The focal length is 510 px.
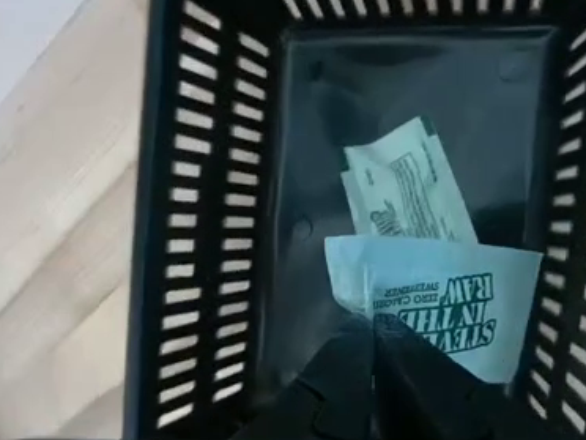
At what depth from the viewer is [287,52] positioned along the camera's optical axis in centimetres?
17.1

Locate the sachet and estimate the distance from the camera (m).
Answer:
(443, 300), 0.120 m

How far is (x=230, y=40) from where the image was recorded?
0.497ft

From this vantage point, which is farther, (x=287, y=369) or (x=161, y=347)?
(x=287, y=369)

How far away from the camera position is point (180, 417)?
152mm

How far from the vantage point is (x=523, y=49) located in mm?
149

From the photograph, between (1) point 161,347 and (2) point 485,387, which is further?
(1) point 161,347

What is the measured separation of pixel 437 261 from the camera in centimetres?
12.0

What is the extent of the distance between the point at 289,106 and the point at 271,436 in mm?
132

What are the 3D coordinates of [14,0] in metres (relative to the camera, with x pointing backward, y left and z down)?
(-0.215, 0.114, -0.089)

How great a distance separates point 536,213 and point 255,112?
0.091m

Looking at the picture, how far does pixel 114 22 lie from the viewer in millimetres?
199

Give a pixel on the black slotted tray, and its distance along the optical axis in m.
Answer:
(205, 196), 0.149 m

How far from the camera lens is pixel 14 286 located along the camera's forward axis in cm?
21.6

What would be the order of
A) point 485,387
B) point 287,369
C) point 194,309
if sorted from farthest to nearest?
point 287,369 → point 194,309 → point 485,387

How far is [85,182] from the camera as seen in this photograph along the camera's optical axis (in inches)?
8.01

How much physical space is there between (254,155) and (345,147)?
0.030 metres

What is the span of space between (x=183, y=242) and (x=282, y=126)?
54mm

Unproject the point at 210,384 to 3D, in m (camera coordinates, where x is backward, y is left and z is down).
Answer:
(-0.158, 0.026, 0.051)
